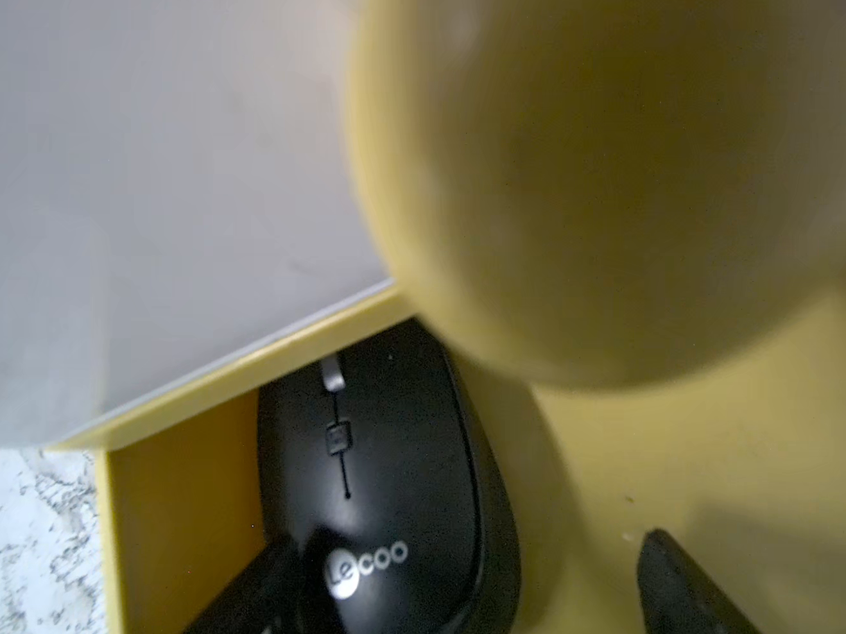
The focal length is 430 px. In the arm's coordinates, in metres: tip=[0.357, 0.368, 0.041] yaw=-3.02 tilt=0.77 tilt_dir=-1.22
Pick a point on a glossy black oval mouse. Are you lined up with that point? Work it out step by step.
Glossy black oval mouse: at (384, 489)
Spot straight below the gripper: (467, 567)
Offset right in the image: about -0.017 m
Offset up in the image: about 0.015 m
Image right, in the arm's axes = (cos(yaw), sin(yaw)) = (cos(-3.02), sin(-3.02)) = (-0.993, -0.121)
Image up, in the arm's axes = (-sin(yaw), cos(yaw)) = (0.121, -0.993)
Move = offset right * image right + offset up * image up = -0.017 * (-0.993, -0.121) + 0.015 * (0.121, -0.993) = (0.019, -0.013) m
New position = tip + move = (0.357, 0.368) + (0.019, -0.013) = (0.376, 0.355) m
Length of the move = sqrt(0.019^2 + (-0.013)^2) = 0.023 m
Lined up (within 0.02 m)? 0.023 >= 0.02, so no
